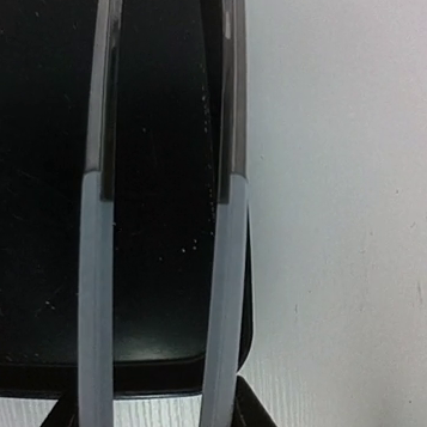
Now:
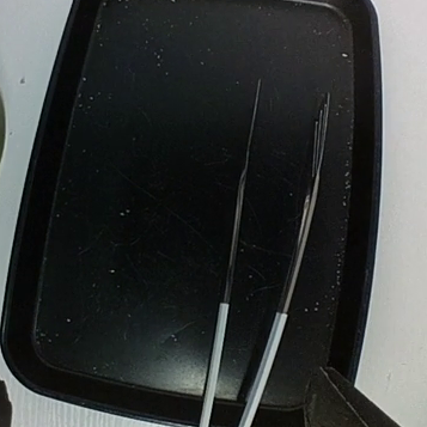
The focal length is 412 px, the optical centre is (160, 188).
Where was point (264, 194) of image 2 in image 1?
[116, 134]
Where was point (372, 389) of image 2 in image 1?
[280, 323]
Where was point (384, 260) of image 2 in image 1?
[262, 183]
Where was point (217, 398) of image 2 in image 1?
[115, 362]
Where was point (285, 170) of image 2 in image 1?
[134, 106]
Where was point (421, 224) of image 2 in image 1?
[299, 138]
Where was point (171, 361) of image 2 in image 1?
[53, 330]
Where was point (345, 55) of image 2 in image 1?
out of view
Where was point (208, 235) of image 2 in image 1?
[63, 188]
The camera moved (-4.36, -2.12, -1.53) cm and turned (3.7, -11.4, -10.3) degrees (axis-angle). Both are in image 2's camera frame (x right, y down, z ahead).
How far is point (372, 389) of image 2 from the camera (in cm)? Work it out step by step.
Same point in image 1: (280, 323)
Lens distortion: too large to triangulate
Depth ≈ 24.2 cm
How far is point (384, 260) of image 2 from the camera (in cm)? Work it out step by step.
Same point in image 1: (262, 183)
Lens distortion: too large to triangulate
Depth ≈ 25.9 cm
